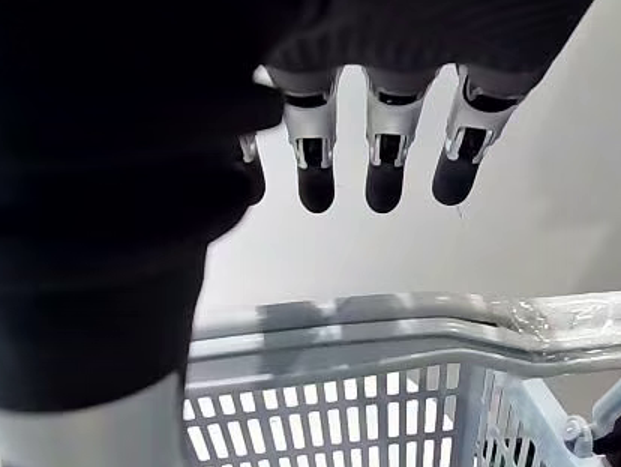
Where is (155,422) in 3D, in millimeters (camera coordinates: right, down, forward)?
(-26, 32, 74)

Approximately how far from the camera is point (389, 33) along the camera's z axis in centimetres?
7.4

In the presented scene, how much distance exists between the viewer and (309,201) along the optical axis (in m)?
0.172

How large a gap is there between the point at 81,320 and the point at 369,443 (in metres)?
0.331

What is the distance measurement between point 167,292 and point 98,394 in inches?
0.74

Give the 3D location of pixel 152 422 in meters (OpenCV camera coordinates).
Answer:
(-0.026, 0.032, 0.073)

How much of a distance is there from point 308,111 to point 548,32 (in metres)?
0.080

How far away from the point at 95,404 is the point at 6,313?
0.019 metres

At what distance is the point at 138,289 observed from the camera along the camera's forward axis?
2.45 inches

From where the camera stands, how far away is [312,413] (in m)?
0.333

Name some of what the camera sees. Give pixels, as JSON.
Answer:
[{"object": "grey handle", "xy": [476, 317]}]

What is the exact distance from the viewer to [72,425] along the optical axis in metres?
0.067

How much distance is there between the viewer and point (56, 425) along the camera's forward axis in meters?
0.066

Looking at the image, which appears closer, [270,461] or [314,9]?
[314,9]

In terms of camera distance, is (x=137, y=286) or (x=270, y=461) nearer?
(x=137, y=286)

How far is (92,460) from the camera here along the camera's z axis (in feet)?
0.229

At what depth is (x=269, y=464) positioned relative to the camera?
0.348m

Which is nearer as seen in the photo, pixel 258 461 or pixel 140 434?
pixel 140 434
